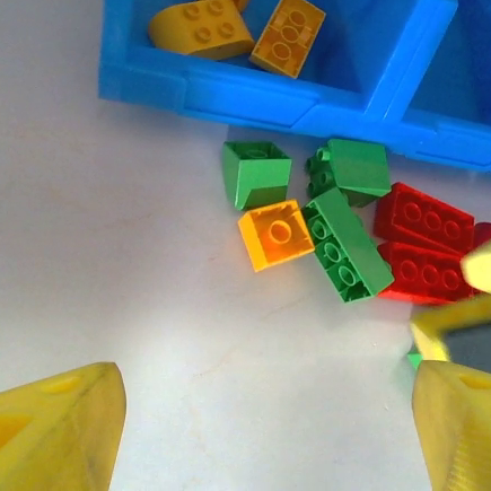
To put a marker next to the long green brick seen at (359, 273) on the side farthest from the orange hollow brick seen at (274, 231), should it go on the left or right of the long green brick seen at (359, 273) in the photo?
right
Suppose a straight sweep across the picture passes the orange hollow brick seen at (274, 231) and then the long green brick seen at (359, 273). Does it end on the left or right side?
right
